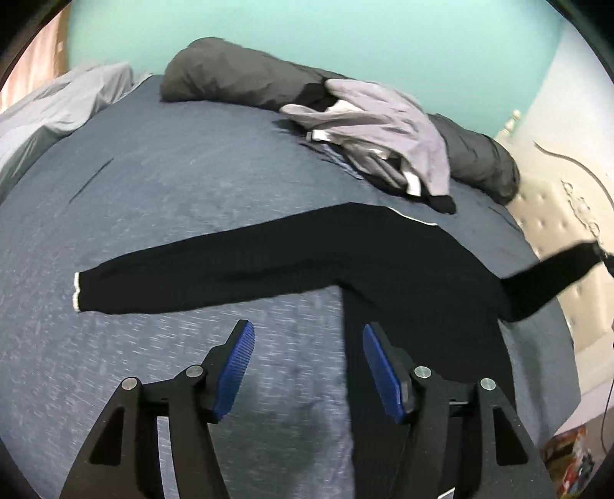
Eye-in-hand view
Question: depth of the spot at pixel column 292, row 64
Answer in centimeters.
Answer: The camera is 76.9 centimeters from the spot at pixel column 292, row 64.

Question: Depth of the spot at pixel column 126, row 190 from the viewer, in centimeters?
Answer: It's roughly 35.9 centimeters from the lens.

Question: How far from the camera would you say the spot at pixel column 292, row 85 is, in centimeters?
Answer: 72.2 centimeters.

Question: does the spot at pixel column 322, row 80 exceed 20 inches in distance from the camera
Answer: Yes

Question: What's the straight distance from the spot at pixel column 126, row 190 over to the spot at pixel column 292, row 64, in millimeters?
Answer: I'd say 869 millimeters.

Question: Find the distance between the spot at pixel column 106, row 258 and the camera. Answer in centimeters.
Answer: Roughly 26.7 centimeters from the viewpoint.

